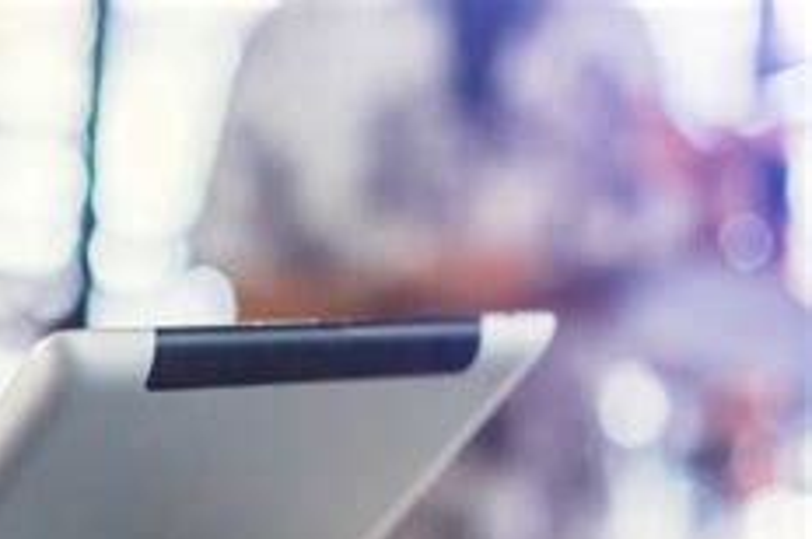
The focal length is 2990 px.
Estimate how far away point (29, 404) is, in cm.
81.4
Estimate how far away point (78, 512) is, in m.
0.869
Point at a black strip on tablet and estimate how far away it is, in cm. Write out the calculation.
Location: (309, 351)
Edge pixels: (152, 365), (477, 344)
Size in pixels = sqrt((477 - 152)^2 + (365 - 344)^2) = 326 px
Physical size ≈ 9.4 cm
Distance from the camera = focal length * physical size / size in pixels = 2990 * 9.4 / 326 = 86.2 cm
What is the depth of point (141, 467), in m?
0.861
